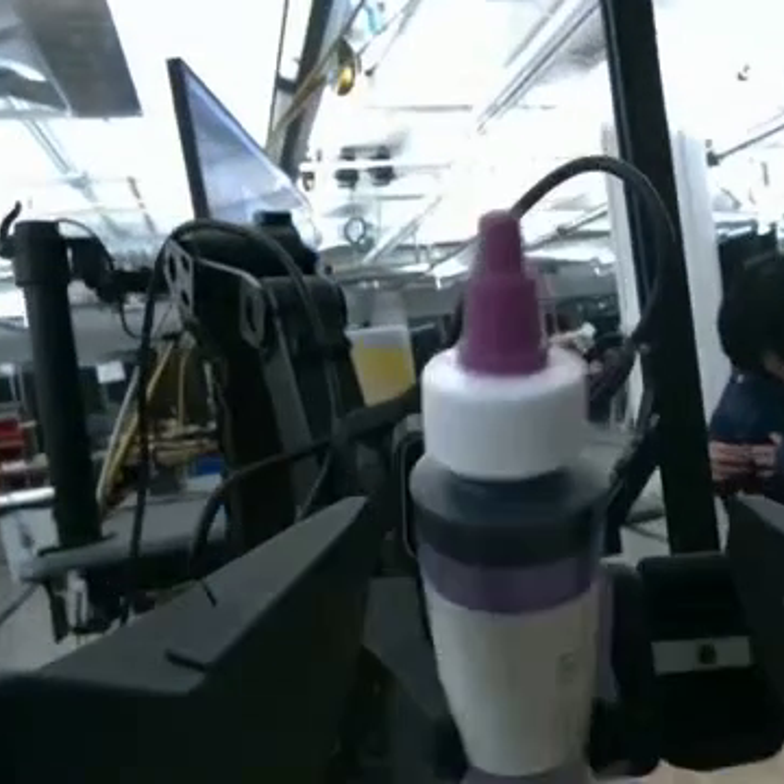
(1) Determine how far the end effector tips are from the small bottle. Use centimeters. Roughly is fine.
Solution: Around 1 cm to the small bottle.
